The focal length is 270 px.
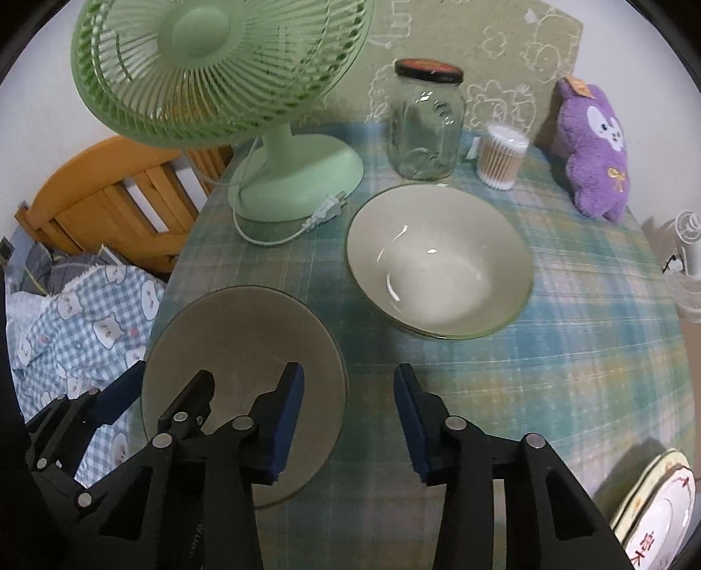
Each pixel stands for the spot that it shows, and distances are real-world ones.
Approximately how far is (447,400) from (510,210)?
0.232 metres

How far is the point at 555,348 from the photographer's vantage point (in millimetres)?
188

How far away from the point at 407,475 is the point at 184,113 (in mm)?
289

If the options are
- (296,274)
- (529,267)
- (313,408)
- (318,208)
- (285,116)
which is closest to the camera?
(313,408)

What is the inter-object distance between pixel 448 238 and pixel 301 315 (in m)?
0.131

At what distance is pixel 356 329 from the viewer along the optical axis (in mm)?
213

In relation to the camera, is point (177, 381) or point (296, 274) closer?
point (177, 381)

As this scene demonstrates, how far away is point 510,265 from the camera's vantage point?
16.8cm

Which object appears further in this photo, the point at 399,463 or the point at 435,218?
the point at 435,218

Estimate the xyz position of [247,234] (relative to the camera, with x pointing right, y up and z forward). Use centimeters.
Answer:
(-11.0, 5.5, 27.7)

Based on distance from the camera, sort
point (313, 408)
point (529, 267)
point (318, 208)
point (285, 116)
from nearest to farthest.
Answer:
point (313, 408)
point (529, 267)
point (285, 116)
point (318, 208)

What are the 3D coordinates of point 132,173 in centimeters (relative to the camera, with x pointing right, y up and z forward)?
(-43.1, 23.2, 38.4)

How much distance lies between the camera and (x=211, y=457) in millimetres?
58

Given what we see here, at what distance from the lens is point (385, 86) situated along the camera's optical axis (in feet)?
1.044

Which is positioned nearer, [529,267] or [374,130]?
[529,267]

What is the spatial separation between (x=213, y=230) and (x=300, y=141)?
167 mm

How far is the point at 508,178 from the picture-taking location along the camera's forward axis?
0.925 ft

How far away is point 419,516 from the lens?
0.436 ft

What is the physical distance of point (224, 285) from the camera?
24.5 centimetres

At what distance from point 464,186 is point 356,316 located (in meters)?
0.215

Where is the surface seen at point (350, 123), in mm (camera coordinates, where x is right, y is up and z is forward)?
(1, 253, 375)

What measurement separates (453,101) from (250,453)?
0.308m

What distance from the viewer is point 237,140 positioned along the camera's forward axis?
0.191 m
